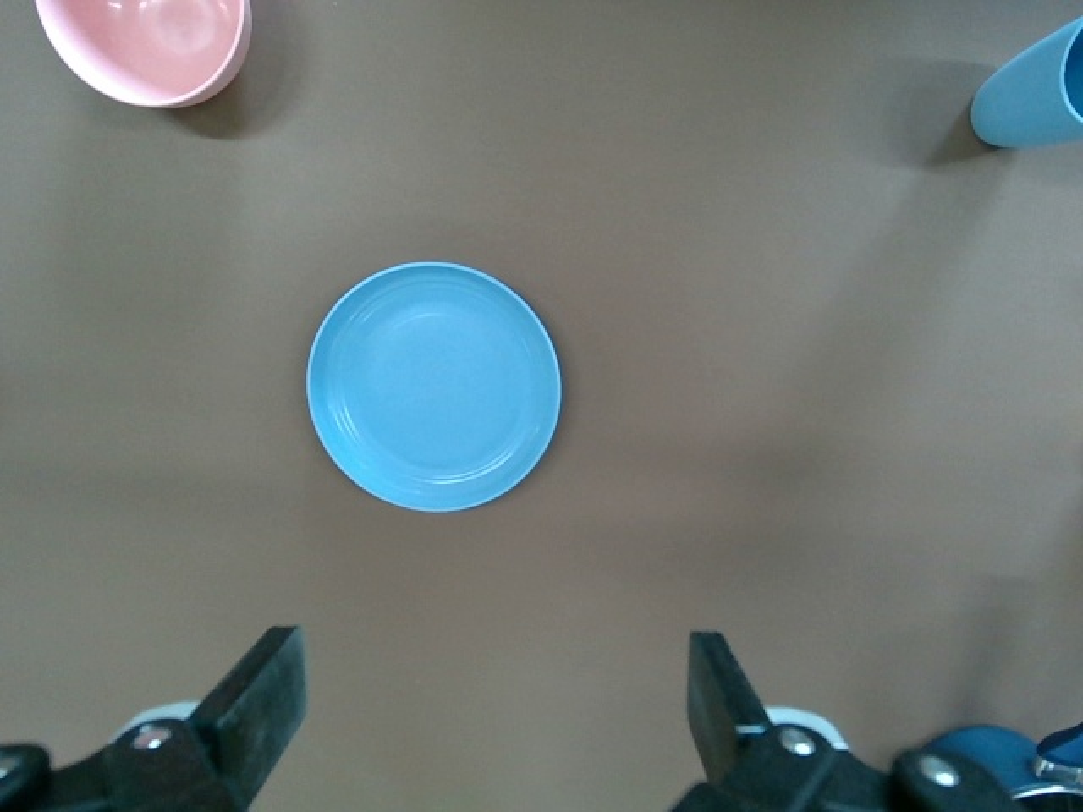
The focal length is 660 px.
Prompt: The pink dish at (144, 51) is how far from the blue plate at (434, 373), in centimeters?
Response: 31.3 centimeters

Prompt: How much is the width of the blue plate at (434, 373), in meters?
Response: 0.200 meters

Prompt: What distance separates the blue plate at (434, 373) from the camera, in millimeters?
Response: 533 millimeters

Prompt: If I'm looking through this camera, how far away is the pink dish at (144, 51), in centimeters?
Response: 47.3 centimeters

